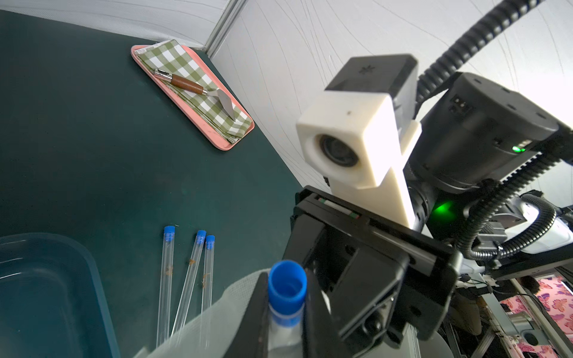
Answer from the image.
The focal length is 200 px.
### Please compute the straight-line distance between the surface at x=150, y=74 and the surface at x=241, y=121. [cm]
24.4 cm

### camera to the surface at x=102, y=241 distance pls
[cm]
26.8 cm

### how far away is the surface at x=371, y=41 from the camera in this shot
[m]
0.540 m

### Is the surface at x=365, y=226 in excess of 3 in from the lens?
yes

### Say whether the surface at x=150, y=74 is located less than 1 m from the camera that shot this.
yes

